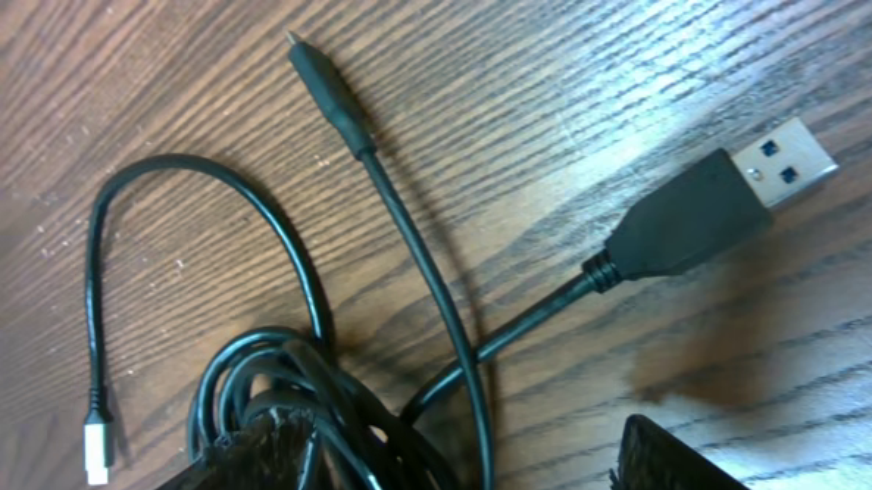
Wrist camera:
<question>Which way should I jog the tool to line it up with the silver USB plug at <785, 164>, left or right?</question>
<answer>right</answer>
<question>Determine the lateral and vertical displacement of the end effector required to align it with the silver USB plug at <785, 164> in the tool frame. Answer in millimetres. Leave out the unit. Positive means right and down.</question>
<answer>[58, -52]</answer>
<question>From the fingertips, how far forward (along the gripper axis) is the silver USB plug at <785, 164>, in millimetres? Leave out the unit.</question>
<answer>14</answer>
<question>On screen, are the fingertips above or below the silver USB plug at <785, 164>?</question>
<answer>below</answer>
